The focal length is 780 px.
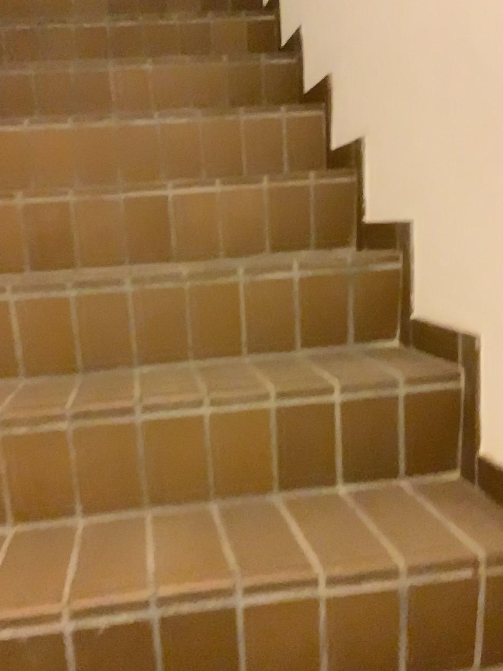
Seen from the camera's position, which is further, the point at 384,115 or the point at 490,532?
the point at 384,115

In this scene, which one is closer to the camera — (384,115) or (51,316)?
(51,316)

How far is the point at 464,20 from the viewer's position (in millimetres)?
1236

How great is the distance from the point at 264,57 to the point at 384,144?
87cm

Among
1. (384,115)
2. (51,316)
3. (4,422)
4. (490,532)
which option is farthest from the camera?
(384,115)

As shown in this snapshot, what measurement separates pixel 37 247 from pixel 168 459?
700 millimetres

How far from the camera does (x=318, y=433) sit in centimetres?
127

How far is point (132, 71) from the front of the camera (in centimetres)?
225

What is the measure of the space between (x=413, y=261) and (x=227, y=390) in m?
0.51

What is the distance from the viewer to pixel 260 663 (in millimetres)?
1008

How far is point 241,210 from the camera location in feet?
5.71

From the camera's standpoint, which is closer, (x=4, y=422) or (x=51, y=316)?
(x=4, y=422)

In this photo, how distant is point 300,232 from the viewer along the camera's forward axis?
1739 millimetres

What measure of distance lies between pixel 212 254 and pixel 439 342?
1.81 ft

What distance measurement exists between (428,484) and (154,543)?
1.54ft

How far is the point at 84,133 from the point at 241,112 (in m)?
0.41

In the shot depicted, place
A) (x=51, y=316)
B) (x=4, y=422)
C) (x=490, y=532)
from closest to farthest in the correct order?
(x=490, y=532), (x=4, y=422), (x=51, y=316)

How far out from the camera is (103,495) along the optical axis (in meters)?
1.20

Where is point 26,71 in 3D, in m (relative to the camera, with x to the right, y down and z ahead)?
(-0.66, -0.77, 2.29)

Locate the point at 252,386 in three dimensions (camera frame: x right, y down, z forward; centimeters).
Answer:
(0, 8, 127)

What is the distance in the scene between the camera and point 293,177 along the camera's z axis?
181 cm

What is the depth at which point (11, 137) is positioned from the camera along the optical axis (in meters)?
2.00

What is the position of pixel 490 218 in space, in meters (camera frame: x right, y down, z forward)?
(0.36, -0.18, 1.17)
